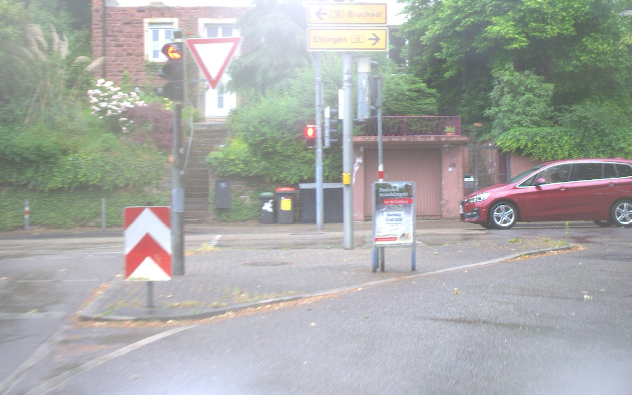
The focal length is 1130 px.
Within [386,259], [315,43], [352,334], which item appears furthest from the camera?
[315,43]

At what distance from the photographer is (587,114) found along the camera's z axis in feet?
109

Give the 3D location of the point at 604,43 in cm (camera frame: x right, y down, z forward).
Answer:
(893, -457, 3460)

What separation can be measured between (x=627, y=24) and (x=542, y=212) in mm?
11899

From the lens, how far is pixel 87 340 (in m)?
11.4

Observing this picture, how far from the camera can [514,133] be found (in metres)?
33.4

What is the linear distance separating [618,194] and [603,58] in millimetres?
10351

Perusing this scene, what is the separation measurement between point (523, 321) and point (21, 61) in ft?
92.2

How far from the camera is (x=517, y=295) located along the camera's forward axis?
12.9 meters

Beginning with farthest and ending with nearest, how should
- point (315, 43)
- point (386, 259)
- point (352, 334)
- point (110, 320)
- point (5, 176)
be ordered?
point (5, 176) > point (315, 43) > point (386, 259) > point (110, 320) > point (352, 334)

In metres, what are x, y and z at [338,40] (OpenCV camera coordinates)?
(0.42, -2.64, 19.58)

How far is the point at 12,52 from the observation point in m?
33.7

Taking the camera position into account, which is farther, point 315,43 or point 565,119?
point 565,119

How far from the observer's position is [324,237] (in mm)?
11700

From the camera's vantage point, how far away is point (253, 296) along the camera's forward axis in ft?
40.2

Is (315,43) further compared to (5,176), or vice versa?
(5,176)

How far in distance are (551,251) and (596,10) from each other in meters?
18.3

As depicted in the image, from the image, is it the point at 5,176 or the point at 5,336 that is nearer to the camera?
the point at 5,336

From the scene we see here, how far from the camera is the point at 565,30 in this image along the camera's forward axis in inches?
1354

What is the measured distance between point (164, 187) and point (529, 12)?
1229 cm

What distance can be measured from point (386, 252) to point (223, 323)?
5.24m

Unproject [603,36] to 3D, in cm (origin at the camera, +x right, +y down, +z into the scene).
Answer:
(891, -480, 3475)

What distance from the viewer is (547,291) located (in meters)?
13.2
